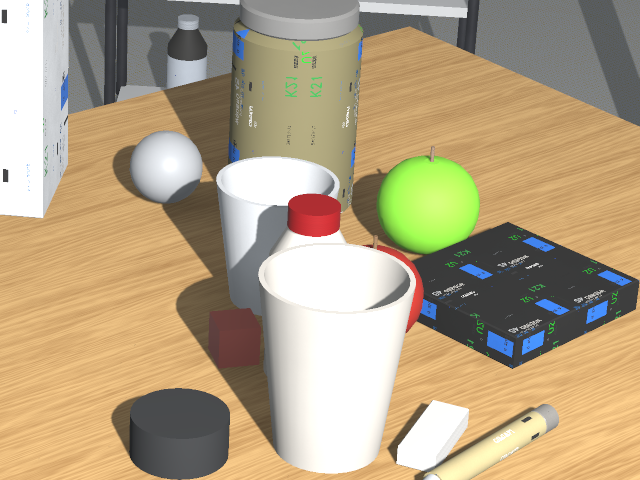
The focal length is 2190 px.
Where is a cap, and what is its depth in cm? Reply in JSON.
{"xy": [179, 433], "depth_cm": 116.2}
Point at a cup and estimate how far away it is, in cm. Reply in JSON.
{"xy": [332, 350], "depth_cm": 113.8}
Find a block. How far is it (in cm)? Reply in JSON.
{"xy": [432, 436], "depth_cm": 119.8}
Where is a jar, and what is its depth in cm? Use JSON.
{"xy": [297, 84], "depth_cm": 140.7}
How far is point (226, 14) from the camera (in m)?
3.60
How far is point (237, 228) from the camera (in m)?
1.31
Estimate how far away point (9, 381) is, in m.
1.25
